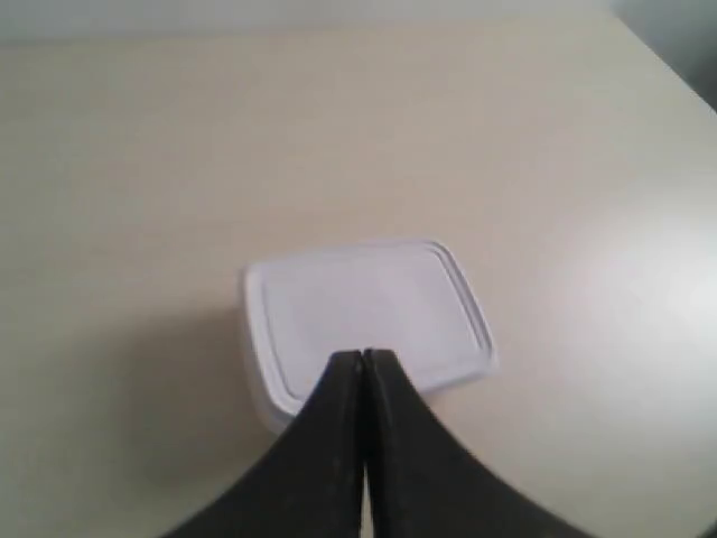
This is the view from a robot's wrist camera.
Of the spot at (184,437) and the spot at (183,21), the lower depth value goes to the spot at (184,437).
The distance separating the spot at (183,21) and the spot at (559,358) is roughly 53.1 centimetres.
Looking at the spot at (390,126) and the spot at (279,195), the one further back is the spot at (390,126).
